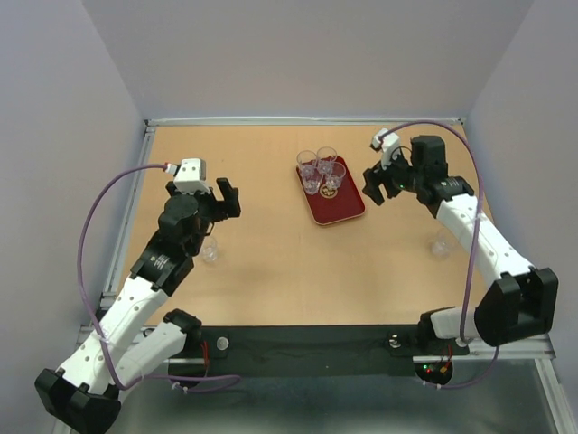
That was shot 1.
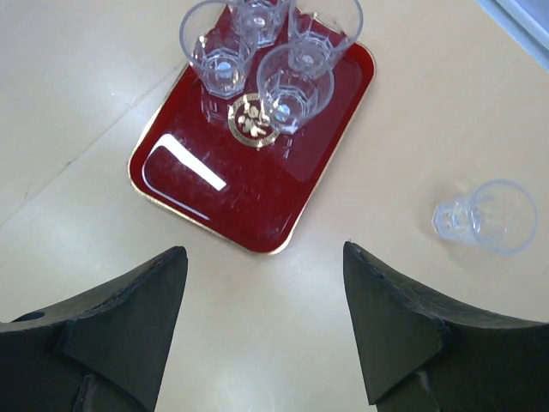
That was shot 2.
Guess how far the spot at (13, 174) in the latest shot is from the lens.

about 31.8 centimetres

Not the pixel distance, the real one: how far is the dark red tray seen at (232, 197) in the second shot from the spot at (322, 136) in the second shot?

about 11.1 centimetres

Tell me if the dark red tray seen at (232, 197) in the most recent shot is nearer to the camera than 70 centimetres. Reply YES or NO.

YES

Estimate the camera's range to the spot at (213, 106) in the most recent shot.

about 33.8 centimetres

